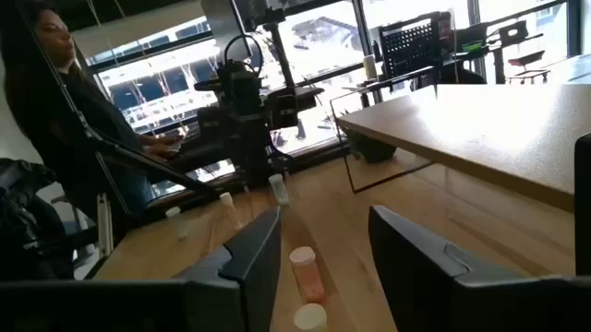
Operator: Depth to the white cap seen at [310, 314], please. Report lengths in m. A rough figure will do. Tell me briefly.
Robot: 0.24 m.
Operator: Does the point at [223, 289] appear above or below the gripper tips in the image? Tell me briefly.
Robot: In the image, the point at [223, 289] is below the gripper tips.
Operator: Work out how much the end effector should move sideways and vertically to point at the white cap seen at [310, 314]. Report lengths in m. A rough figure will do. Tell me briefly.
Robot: Shift 0.00 m to the left and 0.14 m down.
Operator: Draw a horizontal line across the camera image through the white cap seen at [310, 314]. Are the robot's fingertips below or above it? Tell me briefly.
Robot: In the camera image, the robot's fingertips are above the white cap seen at [310, 314].
